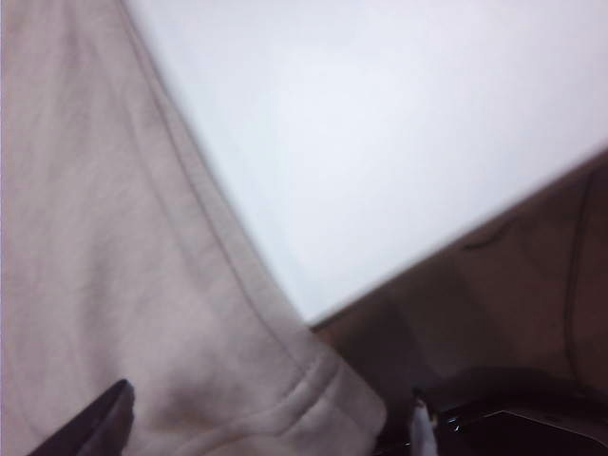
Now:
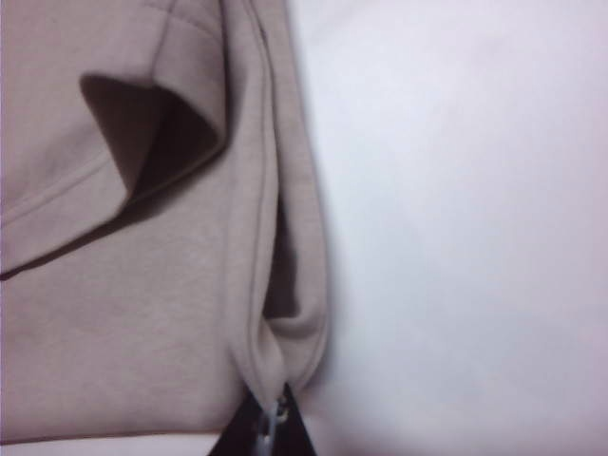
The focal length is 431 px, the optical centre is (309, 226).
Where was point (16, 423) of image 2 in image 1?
out of view
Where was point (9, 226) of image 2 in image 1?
out of view
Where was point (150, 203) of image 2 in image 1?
out of view
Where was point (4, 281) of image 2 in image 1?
out of view
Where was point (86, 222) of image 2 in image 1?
out of view
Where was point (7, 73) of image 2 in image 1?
out of view
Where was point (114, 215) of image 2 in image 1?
out of view
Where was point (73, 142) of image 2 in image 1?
out of view
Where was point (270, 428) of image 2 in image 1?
on the gripper
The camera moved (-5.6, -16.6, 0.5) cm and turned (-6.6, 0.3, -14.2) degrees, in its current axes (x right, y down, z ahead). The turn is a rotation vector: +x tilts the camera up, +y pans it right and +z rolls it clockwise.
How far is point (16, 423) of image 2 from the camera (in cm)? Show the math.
Same point in image 1: out of view, so can't triangulate
Depth by eye ≈ 16.4 cm
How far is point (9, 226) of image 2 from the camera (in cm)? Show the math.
Same point in image 1: out of view, so can't triangulate
Depth by eye ≈ 18.1 cm
